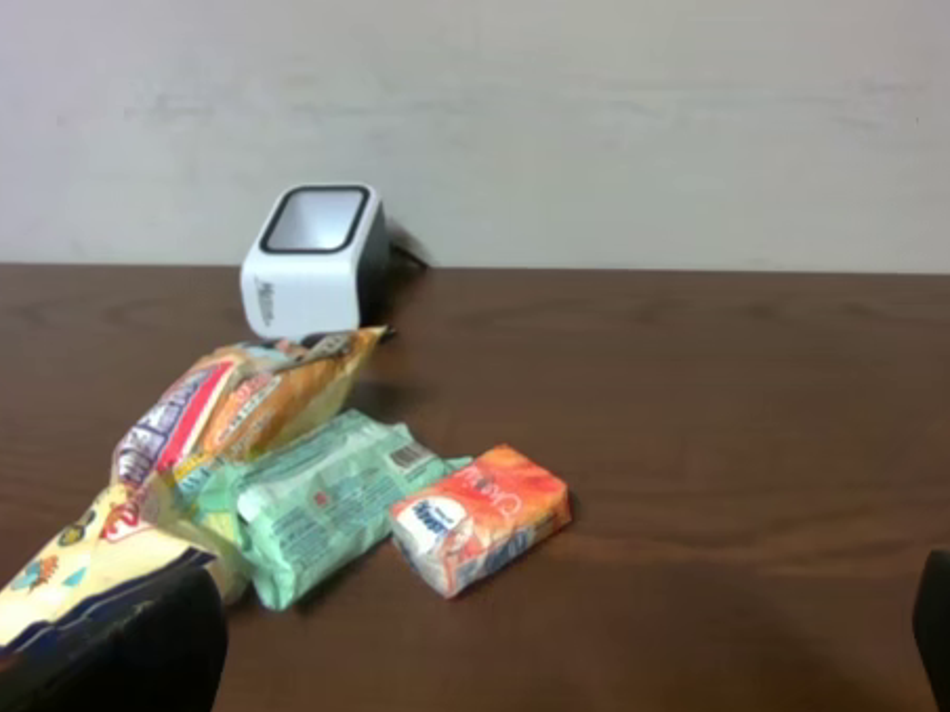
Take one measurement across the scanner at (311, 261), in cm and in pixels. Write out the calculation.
Physical size: about 11.5 cm
Opposite edges: (242, 261), (391, 261)
Apparent size = 391 - 242 = 149 px
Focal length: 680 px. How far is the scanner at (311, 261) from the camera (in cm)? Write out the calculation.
Distance from the camera = focal length * physical size / apparent size = 680 * 11.5 / 149 = 52.5 cm
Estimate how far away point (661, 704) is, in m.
0.254
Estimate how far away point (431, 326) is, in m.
0.524
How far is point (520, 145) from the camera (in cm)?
56.8
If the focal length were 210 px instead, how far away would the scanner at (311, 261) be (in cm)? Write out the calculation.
Distance from the camera = focal length * physical size / apparent size = 210 * 11.5 / 149 = 16.2 cm
